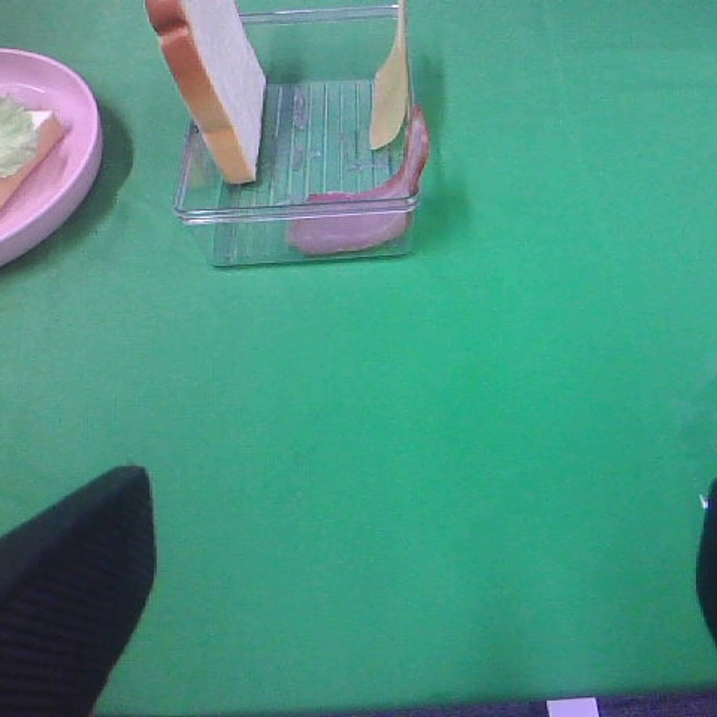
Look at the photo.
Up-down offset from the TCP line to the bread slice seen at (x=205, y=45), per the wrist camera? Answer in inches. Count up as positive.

+2.8

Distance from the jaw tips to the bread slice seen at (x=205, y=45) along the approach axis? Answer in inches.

13.5

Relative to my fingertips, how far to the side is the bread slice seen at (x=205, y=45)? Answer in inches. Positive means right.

-4.6

